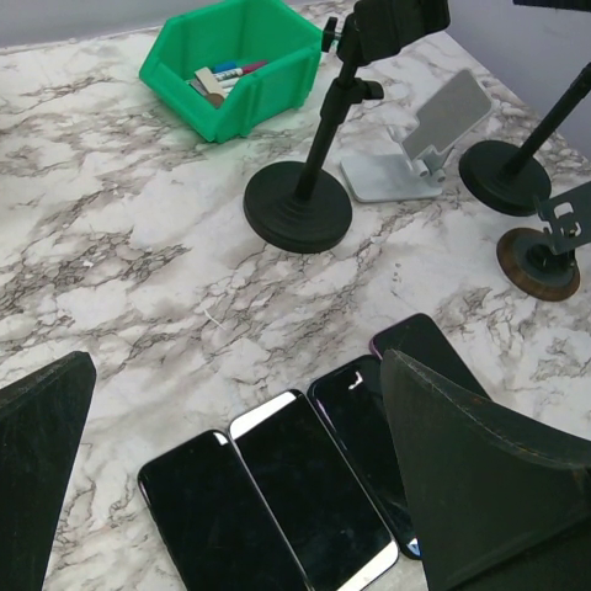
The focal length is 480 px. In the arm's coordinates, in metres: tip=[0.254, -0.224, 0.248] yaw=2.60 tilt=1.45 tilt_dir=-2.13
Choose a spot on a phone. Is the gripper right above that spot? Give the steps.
Phone: at (225, 544)
Spot straight below the gripper: (189, 501)
Error right in the picture ≈ 0.025 m
Error up in the picture ≈ -0.027 m
Picture right, in the arm's axes = (cos(yaw), sin(yaw)) = (cos(2.60), sin(2.60)) = (-0.857, 0.516)
Picture up, in the arm's axes = (-sin(yaw), cos(yaw)) = (-0.516, -0.857)
Move = error right × picture right + error up × picture up = 0.025 × (-0.857, 0.516) + (-0.027) × (-0.516, -0.857) = (-0.007, 0.036) m
Target = tip + move = (0.254, -0.224) + (-0.007, 0.036) = (0.247, -0.188) m
Length of the move = √((-0.007)² + 0.036²) = 0.037 m
Lined up (within 0.02 m)? 0.037 ≥ 0.02, so no
